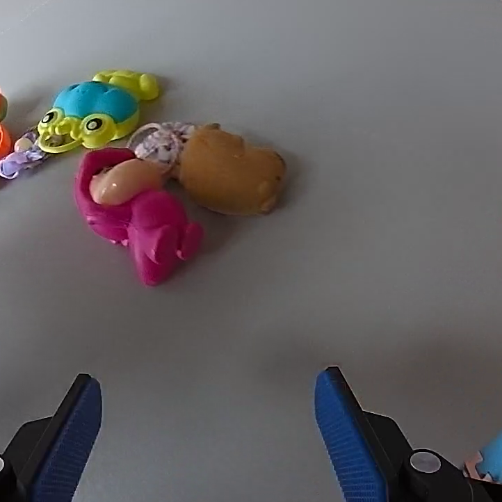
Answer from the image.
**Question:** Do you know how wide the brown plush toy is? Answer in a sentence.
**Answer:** The width across the brown plush toy works out to 1.3 inches.

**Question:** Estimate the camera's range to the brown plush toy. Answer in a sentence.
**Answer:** The brown plush toy appears at a camera distance of 6.8 inches.

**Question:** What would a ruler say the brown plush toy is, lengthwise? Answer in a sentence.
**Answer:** Based on the photo, the length of the brown plush toy is estimated at 1.8 inches.

